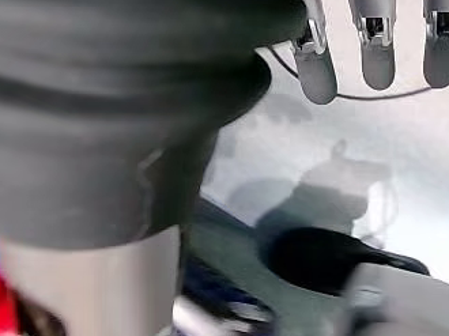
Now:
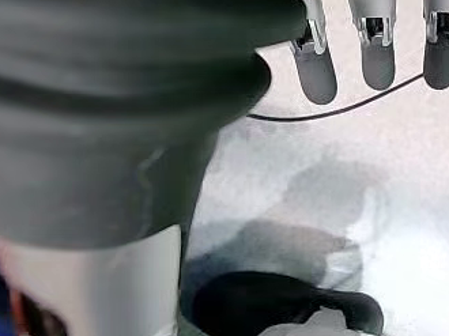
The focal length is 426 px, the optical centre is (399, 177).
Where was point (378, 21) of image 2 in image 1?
on the gripper
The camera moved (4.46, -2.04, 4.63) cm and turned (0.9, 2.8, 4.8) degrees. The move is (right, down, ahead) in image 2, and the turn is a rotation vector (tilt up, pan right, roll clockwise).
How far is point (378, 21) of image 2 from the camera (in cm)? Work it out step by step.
Match in image 1: it moves with the camera, so can't triangulate
Estimated depth ~ 15.1 cm
